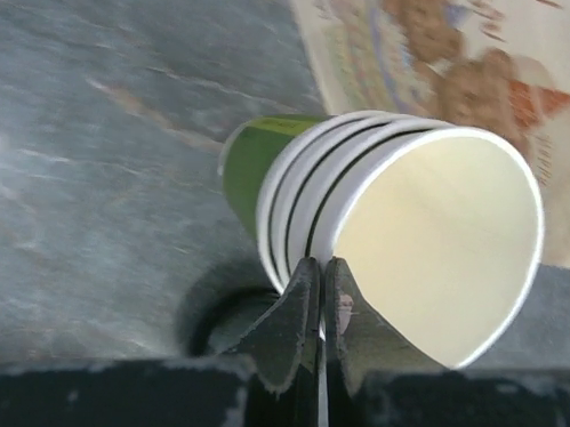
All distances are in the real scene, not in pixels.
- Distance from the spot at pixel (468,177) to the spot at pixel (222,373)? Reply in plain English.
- They're about 16.2 cm apart.
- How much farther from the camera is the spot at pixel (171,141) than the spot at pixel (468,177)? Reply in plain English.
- Estimated 14.8 cm.
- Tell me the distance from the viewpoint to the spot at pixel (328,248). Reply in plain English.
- Its depth is about 13.9 cm.
